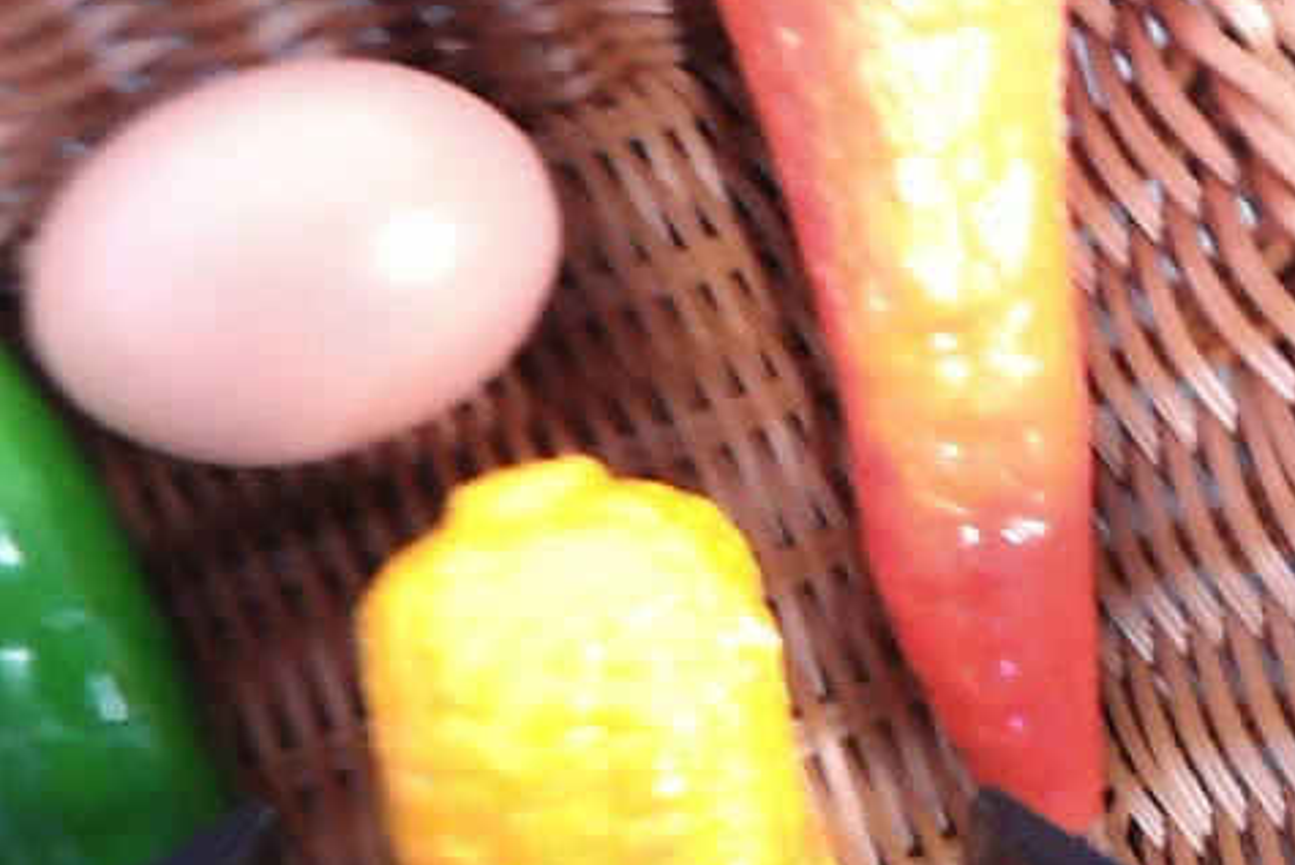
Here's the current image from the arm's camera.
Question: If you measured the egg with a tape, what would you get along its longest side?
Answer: Probably 0.061 metres.

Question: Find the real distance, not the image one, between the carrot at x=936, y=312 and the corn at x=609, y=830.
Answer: Close to 0.063 metres.

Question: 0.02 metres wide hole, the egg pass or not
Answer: nope

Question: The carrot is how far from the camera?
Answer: About 0.129 metres from the camera.

